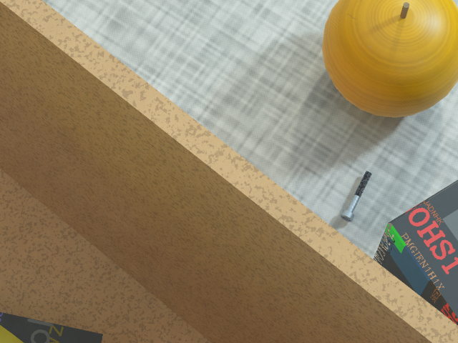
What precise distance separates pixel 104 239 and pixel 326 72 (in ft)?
0.431

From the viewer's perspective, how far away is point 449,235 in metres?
0.508

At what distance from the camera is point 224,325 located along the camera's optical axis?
20.36 inches

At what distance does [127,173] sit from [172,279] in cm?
9.3

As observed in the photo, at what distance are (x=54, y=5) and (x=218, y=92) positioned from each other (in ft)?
0.280

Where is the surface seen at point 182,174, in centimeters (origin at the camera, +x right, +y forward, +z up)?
(-1.3, 38.6, -0.1)

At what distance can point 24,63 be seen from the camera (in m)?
0.412

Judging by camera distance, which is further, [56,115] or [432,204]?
[432,204]

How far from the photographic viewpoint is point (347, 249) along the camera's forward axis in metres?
0.353

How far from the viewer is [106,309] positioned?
0.570 m

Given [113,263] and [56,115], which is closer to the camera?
[56,115]

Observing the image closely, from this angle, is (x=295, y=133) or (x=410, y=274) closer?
(x=410, y=274)

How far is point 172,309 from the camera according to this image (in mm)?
567

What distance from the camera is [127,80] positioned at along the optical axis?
0.369m

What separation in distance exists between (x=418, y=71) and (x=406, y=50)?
0.033ft

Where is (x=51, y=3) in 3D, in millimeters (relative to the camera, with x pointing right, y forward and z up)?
(-80, 619, 76)

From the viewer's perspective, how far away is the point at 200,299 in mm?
510

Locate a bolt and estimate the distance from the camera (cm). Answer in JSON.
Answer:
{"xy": [356, 199], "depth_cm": 58.5}
